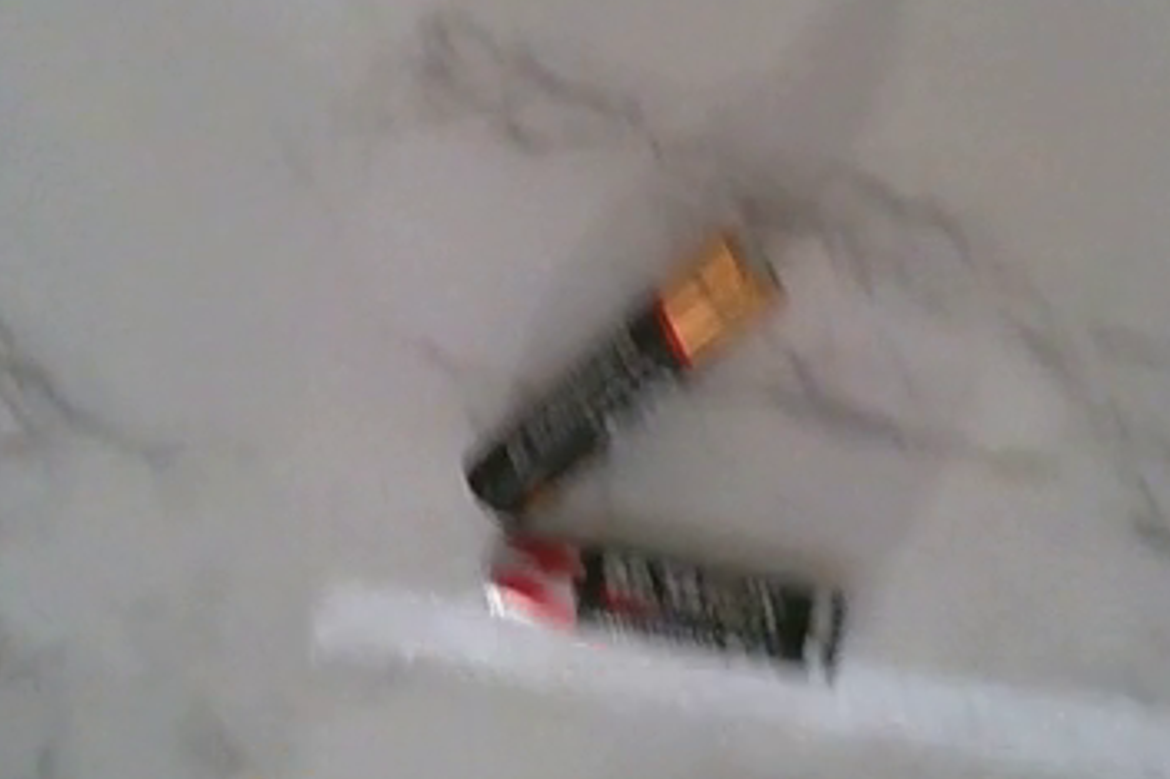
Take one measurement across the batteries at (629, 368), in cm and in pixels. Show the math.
True size ≈ 4.4 cm
Endpoints: (478, 496), (760, 259)
Size in pixels = √((760 − 478)² + (496 − 259)²) = 368 px
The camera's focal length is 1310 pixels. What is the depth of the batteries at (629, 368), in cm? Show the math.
Distance from the camera = focal length × true size / size in pixels = 1310 × 4.4 / 368 = 15.7 cm
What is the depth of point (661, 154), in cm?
14.7
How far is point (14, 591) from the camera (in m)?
0.188
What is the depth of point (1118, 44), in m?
0.132
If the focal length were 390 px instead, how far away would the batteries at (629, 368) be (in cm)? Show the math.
Distance from the camera = focal length × true size / size in pixels = 390 × 4.4 / 368 = 4.7 cm
